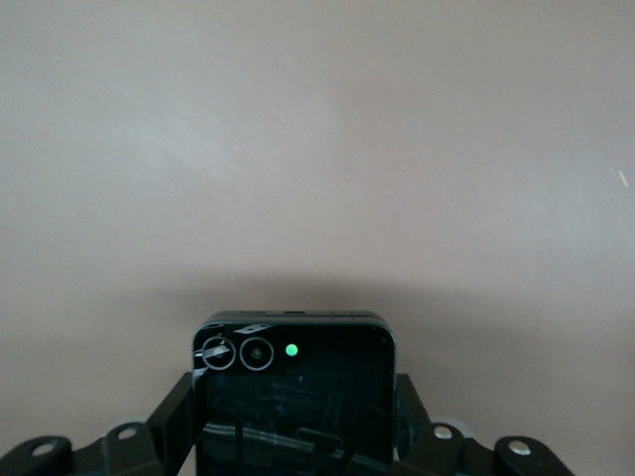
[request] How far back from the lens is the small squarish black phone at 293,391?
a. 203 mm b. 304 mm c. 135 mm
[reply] c
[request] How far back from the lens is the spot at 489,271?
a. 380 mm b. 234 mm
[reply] b
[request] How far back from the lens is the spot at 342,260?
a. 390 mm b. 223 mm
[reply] b
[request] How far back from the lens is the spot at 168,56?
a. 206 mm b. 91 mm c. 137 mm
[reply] a
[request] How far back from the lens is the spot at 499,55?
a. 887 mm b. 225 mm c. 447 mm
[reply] b
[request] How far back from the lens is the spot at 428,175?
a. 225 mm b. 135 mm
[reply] a
